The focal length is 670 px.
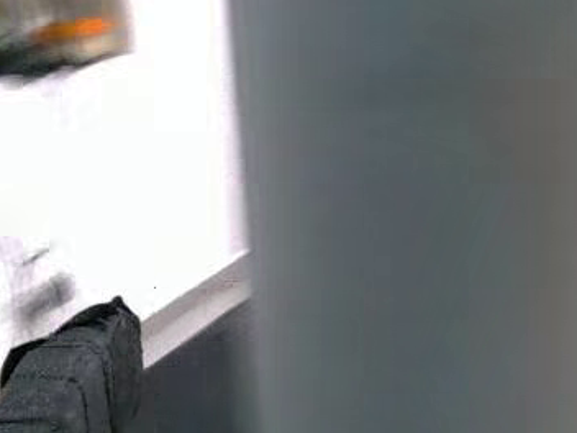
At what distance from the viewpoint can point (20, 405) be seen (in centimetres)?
7.3

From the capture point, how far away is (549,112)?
1.91 inches

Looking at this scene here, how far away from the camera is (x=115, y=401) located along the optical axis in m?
0.09

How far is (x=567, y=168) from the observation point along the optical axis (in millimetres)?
50

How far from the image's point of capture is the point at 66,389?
7.7 cm

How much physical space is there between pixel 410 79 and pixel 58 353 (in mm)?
60

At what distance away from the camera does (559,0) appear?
4.6 centimetres

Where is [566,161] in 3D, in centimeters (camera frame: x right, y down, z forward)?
(2.0, -0.4, 4.9)

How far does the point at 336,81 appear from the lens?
52mm

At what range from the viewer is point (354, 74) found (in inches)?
2.03

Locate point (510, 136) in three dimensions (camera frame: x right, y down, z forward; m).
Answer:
(0.016, -0.006, 0.049)

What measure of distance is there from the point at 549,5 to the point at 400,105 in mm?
12

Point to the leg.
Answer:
(472, 264)
